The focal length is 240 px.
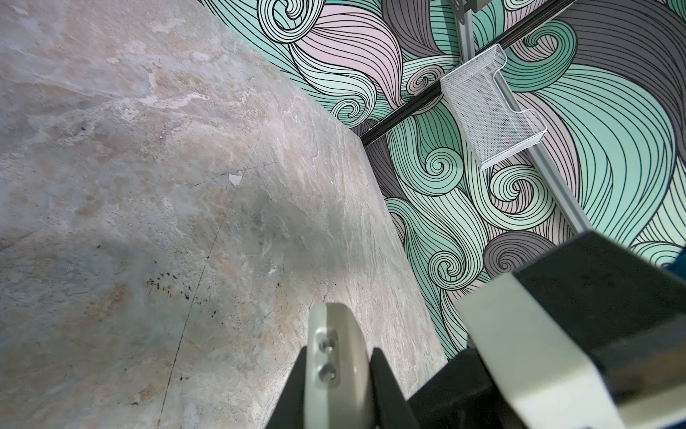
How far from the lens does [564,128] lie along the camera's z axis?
0.618 meters

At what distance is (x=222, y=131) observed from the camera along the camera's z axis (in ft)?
1.006

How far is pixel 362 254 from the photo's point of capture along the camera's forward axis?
1.605 ft

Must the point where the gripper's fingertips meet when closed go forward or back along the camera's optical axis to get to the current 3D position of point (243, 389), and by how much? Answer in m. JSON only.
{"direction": "forward", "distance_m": 0.109}

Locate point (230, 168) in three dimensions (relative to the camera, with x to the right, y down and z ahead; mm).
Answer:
(-130, -59, 293)

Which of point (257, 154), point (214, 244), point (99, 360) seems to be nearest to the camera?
point (99, 360)

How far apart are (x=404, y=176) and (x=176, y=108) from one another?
69.5 cm

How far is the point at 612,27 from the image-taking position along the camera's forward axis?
1.892 feet

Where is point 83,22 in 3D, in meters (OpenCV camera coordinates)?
(-0.232, -0.169, 0.220)

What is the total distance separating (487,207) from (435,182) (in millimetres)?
165

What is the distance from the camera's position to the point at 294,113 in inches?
19.74

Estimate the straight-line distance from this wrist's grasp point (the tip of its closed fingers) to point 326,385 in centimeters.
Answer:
2.9

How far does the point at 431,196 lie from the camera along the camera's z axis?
778 millimetres

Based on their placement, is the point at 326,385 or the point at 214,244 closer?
the point at 326,385

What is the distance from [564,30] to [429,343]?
82.8 centimetres

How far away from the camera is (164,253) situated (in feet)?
0.645

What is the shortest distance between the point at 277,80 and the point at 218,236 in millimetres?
382

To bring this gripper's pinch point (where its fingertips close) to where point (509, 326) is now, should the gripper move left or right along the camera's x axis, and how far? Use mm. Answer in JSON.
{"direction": "right", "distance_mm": 48}

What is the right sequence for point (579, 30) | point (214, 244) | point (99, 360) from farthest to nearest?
point (579, 30)
point (214, 244)
point (99, 360)

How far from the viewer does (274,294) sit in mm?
268

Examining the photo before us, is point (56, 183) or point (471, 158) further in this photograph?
point (471, 158)

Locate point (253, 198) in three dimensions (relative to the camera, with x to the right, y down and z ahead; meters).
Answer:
(-0.107, -0.026, 0.304)

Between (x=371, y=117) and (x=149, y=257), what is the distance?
782 mm

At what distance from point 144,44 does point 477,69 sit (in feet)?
2.519

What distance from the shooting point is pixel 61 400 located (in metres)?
0.127

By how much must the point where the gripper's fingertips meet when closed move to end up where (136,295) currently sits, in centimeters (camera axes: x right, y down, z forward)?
(-14.2, -0.1, 7.7)

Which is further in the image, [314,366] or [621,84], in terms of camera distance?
[621,84]
